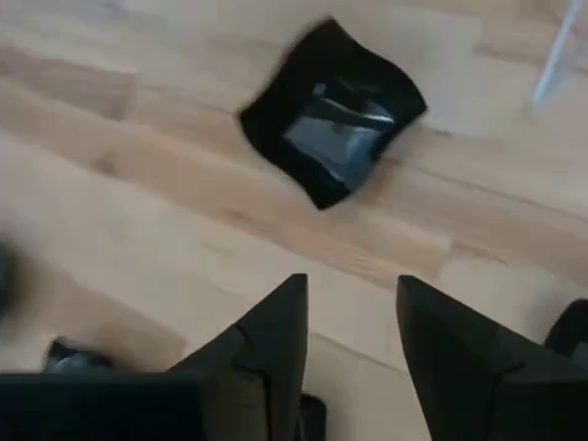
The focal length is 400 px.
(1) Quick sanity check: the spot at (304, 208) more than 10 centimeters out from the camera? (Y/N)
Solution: Y
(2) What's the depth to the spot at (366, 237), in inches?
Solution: I'd say 10.1 inches.
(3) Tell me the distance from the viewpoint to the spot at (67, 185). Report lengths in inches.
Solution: Depth: 13.6 inches.
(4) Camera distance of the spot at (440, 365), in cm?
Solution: It's 7.5 centimeters away.
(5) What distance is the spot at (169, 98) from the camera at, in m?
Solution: That's 0.313 meters.
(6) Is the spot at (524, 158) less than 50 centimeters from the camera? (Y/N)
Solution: Y
